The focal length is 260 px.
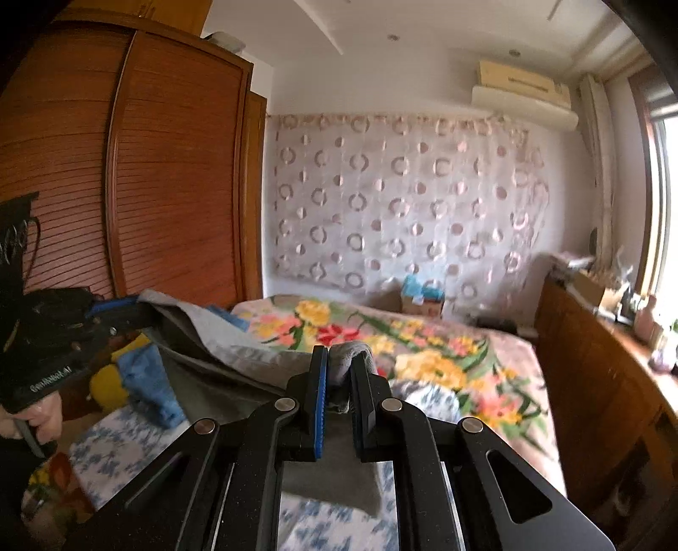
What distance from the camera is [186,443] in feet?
0.20

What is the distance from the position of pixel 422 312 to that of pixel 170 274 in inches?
63.04

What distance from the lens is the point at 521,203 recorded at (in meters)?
1.55

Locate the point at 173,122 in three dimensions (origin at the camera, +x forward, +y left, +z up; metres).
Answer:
(0.688, 0.564, 0.614)

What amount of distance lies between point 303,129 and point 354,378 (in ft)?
7.74

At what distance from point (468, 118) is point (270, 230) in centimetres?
193.8

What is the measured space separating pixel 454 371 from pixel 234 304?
1.05 m

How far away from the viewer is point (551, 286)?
1.56 m

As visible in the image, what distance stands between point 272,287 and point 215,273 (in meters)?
1.44

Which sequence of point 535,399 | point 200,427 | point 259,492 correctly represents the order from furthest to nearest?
1. point 535,399
2. point 200,427
3. point 259,492

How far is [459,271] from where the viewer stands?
1888mm

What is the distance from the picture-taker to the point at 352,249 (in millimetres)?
2151

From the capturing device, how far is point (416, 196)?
184.7 centimetres

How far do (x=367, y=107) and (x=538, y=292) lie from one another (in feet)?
6.44

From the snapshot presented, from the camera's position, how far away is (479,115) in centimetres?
145.7

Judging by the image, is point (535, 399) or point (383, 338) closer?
point (535, 399)

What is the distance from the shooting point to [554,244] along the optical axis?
4.984 ft

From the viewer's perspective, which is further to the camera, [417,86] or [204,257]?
[417,86]

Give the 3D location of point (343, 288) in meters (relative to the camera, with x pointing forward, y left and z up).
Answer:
(2.275, -0.095, 0.070)

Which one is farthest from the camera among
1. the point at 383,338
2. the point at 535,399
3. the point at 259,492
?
the point at 383,338

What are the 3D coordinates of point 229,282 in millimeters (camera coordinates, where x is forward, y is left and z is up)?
(1218, 487, 63)

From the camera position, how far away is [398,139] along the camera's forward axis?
174.4 cm
